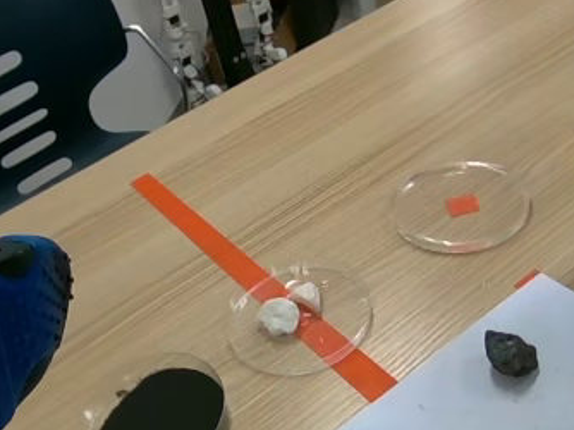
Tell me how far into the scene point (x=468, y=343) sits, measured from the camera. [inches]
14.9 in.

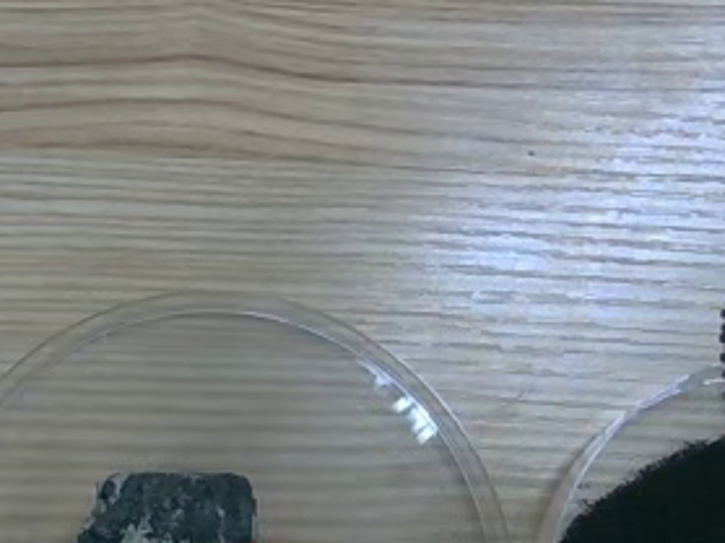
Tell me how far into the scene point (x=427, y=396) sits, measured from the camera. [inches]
7.2 in.

